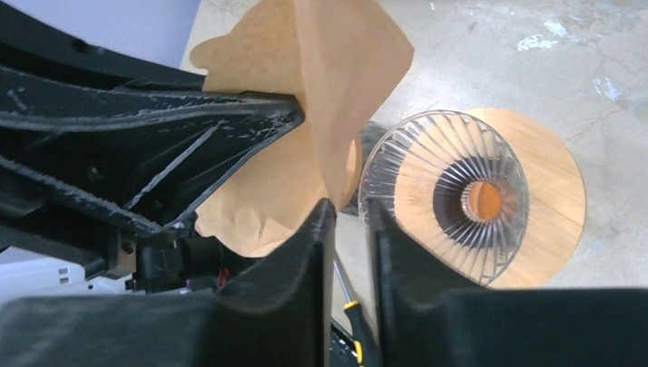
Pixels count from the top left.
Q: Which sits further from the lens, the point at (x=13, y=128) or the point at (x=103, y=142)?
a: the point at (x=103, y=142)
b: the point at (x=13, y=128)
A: a
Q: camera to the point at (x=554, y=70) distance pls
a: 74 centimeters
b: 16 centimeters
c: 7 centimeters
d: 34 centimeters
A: d
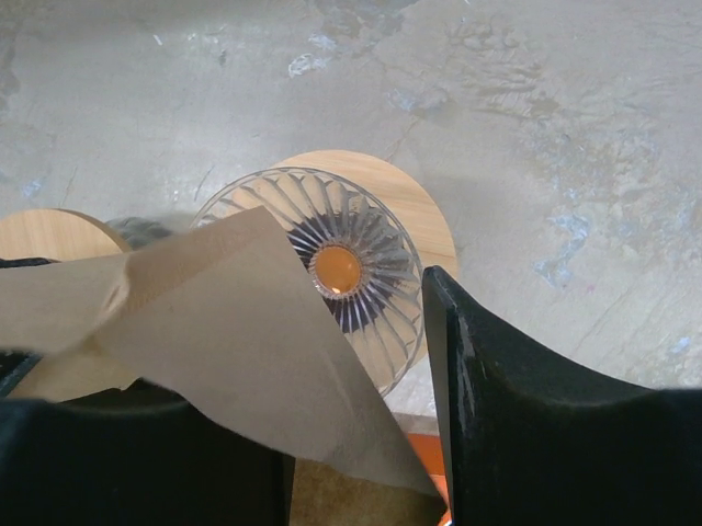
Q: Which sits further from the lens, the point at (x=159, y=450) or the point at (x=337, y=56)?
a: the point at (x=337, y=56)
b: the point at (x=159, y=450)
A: a
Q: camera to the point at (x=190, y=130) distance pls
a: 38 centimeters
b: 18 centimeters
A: a
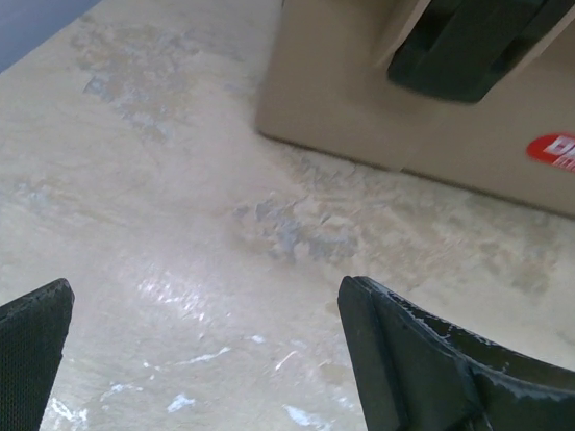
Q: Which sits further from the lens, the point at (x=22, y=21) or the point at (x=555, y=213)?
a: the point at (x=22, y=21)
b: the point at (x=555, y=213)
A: b
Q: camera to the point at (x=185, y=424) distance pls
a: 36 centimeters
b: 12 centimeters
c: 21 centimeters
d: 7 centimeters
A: c
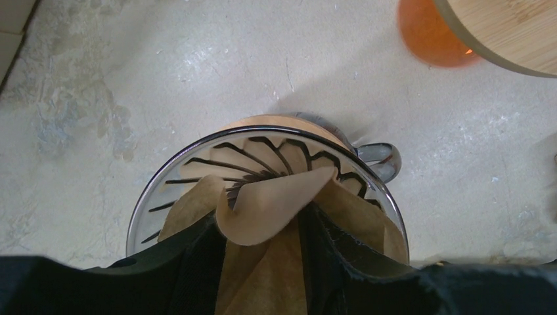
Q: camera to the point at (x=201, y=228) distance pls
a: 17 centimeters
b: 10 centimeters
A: b
